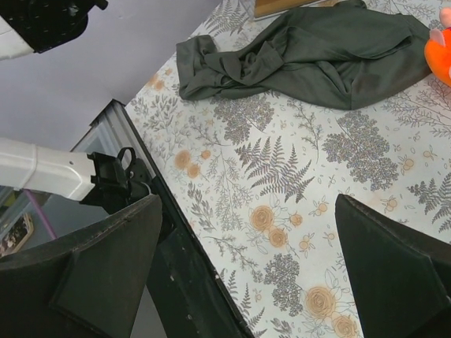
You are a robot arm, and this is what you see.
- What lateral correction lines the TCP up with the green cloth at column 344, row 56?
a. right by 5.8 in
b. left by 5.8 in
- a
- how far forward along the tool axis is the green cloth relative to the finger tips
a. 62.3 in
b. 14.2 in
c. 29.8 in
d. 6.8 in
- b
